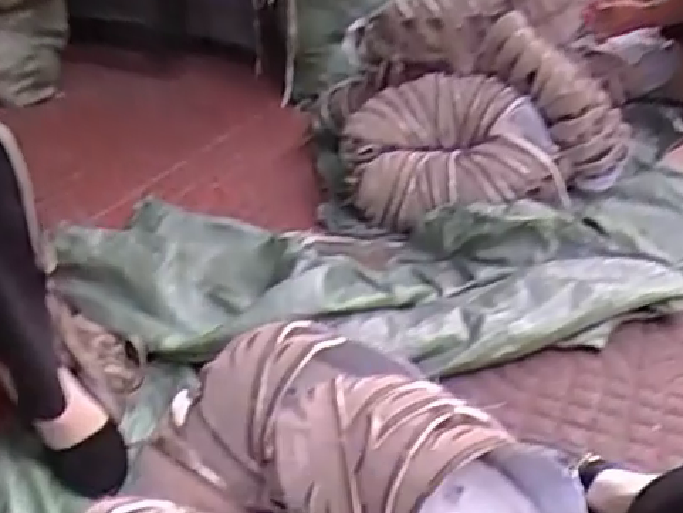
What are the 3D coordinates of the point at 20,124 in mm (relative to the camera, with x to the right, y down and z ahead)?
(-696, -287, 1759)

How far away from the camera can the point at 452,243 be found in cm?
139.0

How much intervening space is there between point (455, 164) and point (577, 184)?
27.7 centimetres

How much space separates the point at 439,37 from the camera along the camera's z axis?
1437 millimetres

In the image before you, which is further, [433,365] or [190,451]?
[433,365]

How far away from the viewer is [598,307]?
1221 mm

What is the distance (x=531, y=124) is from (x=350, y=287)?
1.613ft

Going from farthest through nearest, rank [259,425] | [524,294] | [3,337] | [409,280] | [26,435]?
[409,280] → [524,294] → [26,435] → [259,425] → [3,337]

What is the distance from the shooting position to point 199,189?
1.51 m

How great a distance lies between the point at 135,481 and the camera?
851mm

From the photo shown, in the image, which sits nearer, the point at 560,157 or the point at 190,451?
the point at 190,451

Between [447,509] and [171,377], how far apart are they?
445 millimetres

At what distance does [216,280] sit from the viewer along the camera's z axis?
1.30m

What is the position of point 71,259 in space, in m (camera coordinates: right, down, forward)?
(-0.389, 0.004, 1.171)

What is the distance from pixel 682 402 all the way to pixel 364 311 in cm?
45.5

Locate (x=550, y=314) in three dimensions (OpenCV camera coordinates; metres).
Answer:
(0.305, 0.085, 1.197)

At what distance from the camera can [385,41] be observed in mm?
1492

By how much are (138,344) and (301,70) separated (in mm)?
989

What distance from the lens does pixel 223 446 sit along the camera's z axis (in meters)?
0.81

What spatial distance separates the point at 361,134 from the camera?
1.45m

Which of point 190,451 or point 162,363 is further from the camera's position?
point 162,363

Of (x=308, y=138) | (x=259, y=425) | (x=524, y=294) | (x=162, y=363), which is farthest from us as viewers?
(x=308, y=138)

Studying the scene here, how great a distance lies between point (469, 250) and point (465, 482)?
0.62m
